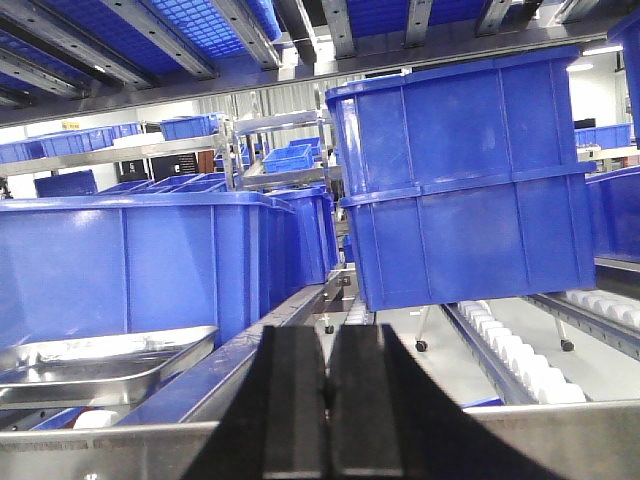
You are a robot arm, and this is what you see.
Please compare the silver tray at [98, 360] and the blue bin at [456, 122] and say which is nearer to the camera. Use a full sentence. Of the silver tray at [98, 360] and the blue bin at [456, 122], the one in front from the camera's view is the silver tray.
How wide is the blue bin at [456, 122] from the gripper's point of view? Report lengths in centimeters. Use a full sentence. The real width of the blue bin at [456, 122] is roughly 15.2 cm.
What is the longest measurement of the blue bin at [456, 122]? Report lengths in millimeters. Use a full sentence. The span of the blue bin at [456, 122] along its longest direction is 312 mm.
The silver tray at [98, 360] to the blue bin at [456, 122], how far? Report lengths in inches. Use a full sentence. From the silver tray at [98, 360] to the blue bin at [456, 122] it is 20.6 in.
